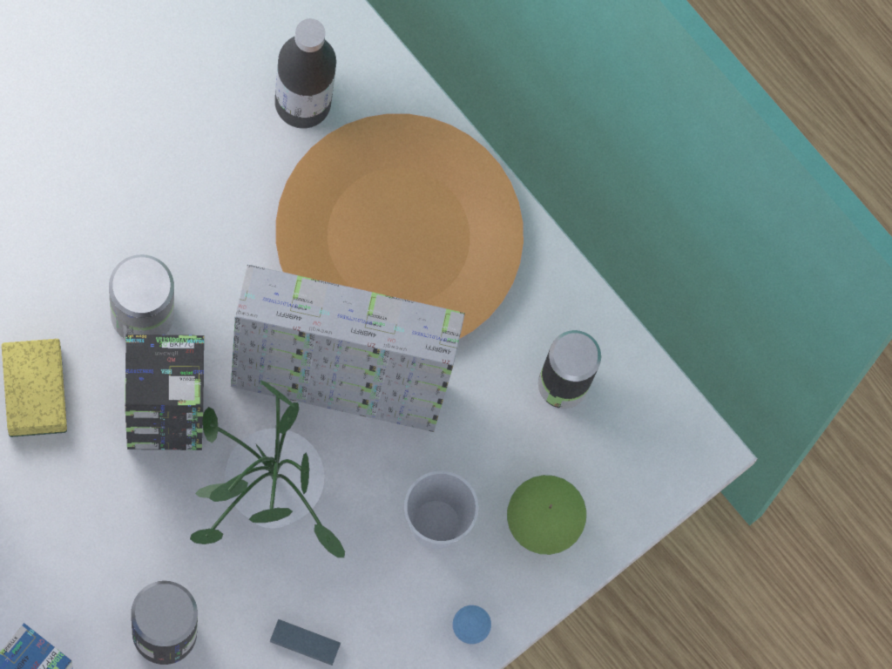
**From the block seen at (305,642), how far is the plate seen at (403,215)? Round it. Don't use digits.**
Forty-seven centimetres

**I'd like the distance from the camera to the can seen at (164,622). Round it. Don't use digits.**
Three hundred ninety-two centimetres

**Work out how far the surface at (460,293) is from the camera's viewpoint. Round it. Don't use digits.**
Four hundred fourteen centimetres

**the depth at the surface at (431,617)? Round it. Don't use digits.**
Four hundred six centimetres

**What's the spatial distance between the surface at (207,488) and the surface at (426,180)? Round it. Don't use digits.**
Forty-nine centimetres

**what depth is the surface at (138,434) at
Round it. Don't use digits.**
Four hundred one centimetres

